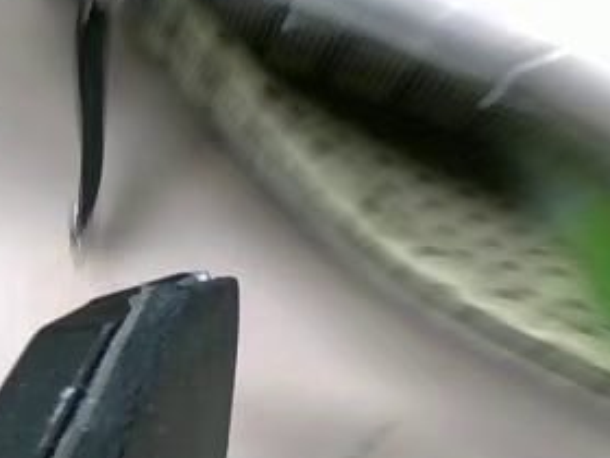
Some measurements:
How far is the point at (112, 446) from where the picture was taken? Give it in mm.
That's 66 millimetres.
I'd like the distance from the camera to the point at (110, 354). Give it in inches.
That's 2.9 inches.
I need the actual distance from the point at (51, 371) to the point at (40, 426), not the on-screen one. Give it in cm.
It comes to 0.7 centimetres.
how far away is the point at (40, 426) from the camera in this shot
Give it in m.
Maybe 0.067 metres.
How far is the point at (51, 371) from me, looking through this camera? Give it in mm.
The point at (51, 371) sits about 74 millimetres away.
